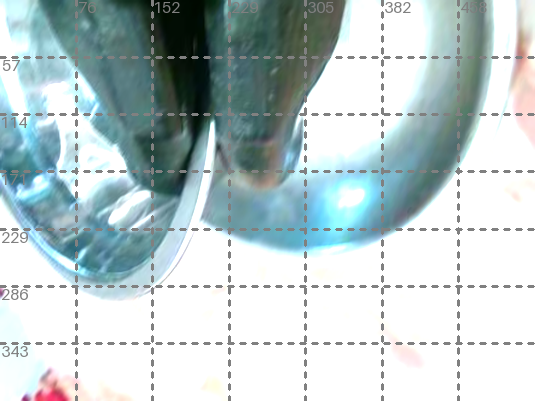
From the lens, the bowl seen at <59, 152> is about 17.6cm away.
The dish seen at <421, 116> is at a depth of 16.0cm.
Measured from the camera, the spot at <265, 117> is 6.8cm away.
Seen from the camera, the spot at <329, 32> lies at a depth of 6.1cm.
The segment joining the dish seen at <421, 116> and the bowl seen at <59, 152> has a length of 12.8cm.
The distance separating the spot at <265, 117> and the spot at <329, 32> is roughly 1.5cm.
